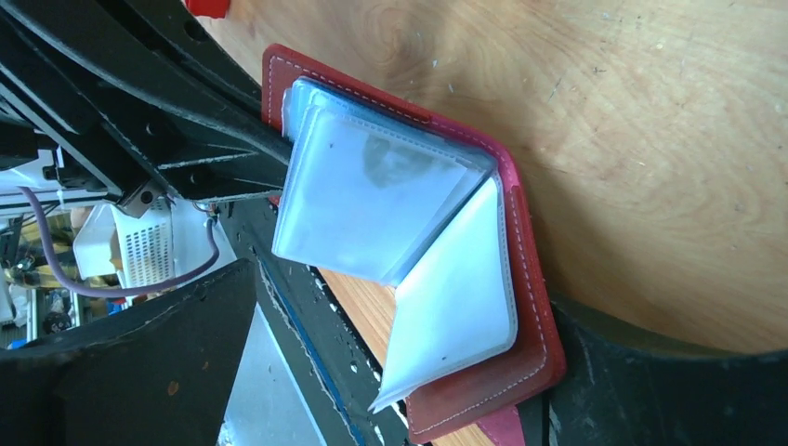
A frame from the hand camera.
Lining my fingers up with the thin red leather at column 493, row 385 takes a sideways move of 1.3 in right.
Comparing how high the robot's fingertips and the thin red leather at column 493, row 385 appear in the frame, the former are higher.
